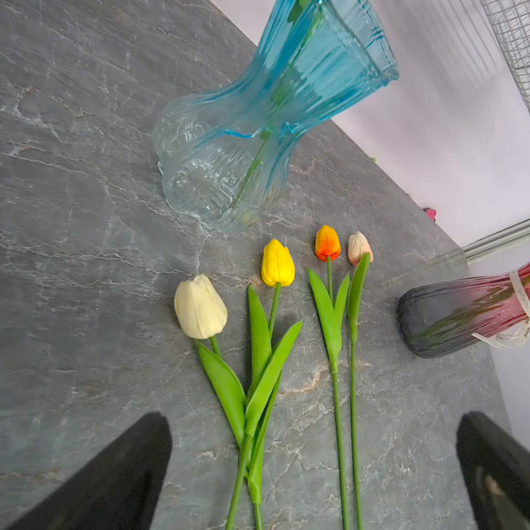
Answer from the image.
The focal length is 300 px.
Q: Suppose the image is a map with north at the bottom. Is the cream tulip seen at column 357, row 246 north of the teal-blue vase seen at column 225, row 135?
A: yes
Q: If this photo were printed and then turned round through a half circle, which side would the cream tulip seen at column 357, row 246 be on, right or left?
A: left
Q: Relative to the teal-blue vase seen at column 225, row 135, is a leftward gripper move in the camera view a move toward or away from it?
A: toward
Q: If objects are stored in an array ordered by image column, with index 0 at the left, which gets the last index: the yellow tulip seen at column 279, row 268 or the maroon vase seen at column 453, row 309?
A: the maroon vase
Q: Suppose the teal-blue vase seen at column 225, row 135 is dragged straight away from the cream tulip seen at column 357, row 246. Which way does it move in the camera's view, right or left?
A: left
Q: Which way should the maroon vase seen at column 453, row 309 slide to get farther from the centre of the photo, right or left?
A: right
